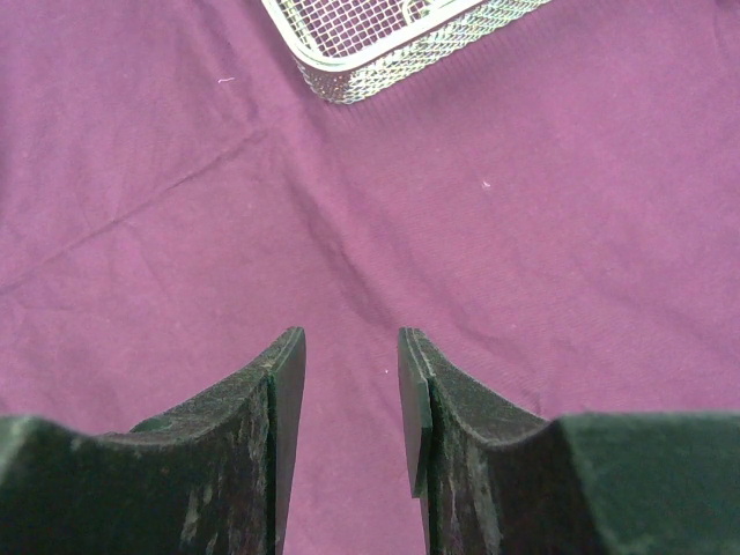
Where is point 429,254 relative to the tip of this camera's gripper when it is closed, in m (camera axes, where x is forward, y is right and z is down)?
(0.132, 0.042, -0.033)

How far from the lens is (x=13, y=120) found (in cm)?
28.3

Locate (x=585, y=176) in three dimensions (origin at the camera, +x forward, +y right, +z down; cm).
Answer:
(28.2, 13.3, -6.4)

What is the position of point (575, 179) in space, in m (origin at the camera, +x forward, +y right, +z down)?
(0.282, 0.127, -0.062)

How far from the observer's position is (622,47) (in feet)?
0.931

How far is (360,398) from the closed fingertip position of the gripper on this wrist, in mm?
142

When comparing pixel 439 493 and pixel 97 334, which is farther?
pixel 97 334

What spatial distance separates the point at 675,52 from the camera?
284 millimetres

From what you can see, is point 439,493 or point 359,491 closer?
point 439,493

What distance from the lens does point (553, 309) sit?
0.921 ft

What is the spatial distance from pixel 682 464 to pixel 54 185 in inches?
13.45

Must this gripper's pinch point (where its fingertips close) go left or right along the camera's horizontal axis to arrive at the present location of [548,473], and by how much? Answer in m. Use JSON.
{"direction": "right", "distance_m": 0.022}

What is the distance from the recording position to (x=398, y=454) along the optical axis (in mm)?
279

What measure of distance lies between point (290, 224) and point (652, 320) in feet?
0.763

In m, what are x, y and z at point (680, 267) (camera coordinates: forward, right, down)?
(0.282, 0.193, -0.007)

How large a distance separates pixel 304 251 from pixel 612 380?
207 millimetres

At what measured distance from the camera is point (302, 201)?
0.925ft

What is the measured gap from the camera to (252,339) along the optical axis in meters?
0.281

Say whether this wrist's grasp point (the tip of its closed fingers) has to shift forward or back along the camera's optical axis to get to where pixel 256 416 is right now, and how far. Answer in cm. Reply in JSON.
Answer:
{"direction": "back", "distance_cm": 6.6}

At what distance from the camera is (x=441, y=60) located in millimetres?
283

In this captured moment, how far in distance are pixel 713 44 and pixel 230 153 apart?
31.1 centimetres

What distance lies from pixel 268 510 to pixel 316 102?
0.248 m

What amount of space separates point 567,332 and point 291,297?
6.75 inches

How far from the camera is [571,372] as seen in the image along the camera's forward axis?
0.918ft

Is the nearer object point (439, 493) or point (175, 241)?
point (439, 493)
